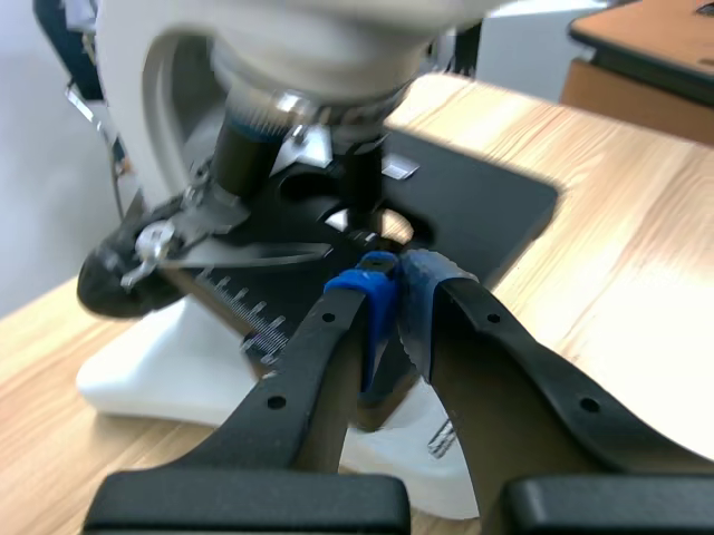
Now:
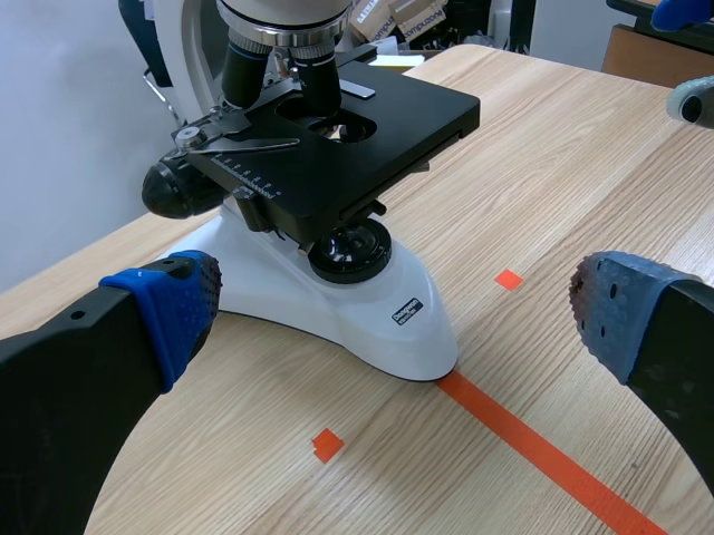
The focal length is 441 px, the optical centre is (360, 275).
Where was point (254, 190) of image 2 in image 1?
[278, 344]
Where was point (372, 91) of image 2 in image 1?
[412, 169]
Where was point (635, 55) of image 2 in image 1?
[593, 89]
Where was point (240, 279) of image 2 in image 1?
[216, 389]
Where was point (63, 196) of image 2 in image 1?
out of view
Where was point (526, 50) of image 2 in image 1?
[472, 72]
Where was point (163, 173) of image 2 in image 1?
[109, 263]
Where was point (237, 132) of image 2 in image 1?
[228, 229]
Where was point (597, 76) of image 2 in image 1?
[577, 116]
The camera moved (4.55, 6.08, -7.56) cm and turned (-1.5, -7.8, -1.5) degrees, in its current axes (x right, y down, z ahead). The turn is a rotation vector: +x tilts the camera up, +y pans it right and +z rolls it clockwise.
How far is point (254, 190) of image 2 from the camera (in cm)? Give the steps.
Same point in image 1: (278, 344)
Lens distortion: small
Without the rotation = (278, 344) rotated by (1.5, 7.8, 1.5) degrees = (338, 330)
Parallax in y = 330 − 190 = 140 px
Pixels from centre = 330 − 275 = 55 px
Depth = (focal length × move down − pixels from centre × move ahead) ÷ parallax = (441 × 6.08 − 55 × (-7.56)) ÷ 140 = (2681.28 − (-415.8)) ÷ 140 = 3097.08 ÷ 140 = 22.1 cm
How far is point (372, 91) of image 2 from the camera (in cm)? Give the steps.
Same point in image 1: (412, 169)
Lens distortion: small
Without the rotation = (412, 169) rotated by (1.5, 7.8, 1.5) degrees = (478, 156)
Parallax in x = 478 − 372 = 106 px
Pixels from centre = 478 − 360 = 118 px
Depth = (focal length × move right − pixels from centre × move ahead) ÷ parallax = (441 × 4.55 − 118 × (-7.56)) ÷ 106 = (2006.55 − (-892.08)) ÷ 106 = 2898.63 ÷ 106 = 27.3 cm
